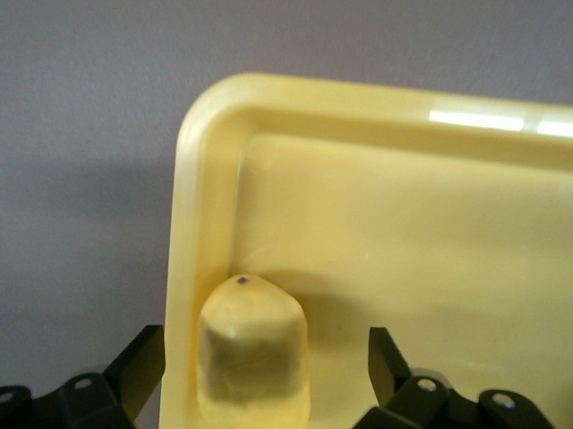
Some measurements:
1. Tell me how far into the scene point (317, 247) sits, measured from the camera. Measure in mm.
Roughly 196 mm from the viewpoint.
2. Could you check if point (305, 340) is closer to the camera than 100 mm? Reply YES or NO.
NO
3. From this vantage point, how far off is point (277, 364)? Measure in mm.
Depth: 165 mm.
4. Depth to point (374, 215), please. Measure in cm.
The depth is 18.8 cm.
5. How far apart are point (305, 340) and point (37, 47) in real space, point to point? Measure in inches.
Approximately 8.9 in.
